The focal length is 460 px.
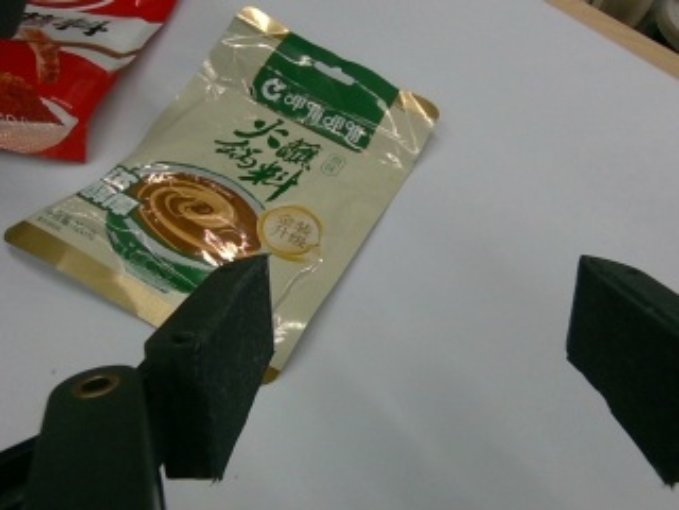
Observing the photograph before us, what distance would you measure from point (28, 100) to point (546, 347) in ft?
0.856

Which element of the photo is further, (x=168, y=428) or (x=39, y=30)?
(x=39, y=30)

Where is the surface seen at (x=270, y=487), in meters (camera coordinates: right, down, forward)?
(-0.023, 0.078, 0.156)

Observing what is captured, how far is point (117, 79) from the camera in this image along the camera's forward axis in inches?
10.45

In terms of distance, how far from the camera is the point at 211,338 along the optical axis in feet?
0.236

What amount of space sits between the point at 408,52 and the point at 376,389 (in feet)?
0.769

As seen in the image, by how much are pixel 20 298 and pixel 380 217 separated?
152 millimetres

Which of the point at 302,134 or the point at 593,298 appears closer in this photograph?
the point at 593,298

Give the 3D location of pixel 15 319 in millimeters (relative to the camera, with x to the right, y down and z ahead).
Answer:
(-121, 24, 184)

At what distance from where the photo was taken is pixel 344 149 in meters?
0.246

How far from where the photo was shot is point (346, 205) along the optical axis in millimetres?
222

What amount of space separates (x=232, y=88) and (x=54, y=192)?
0.336 feet

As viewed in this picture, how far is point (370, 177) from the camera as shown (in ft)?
0.780

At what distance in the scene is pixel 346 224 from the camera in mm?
215

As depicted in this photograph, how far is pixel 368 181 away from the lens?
23.5 cm

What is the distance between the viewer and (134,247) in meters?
0.191

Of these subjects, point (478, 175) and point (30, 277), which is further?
point (478, 175)

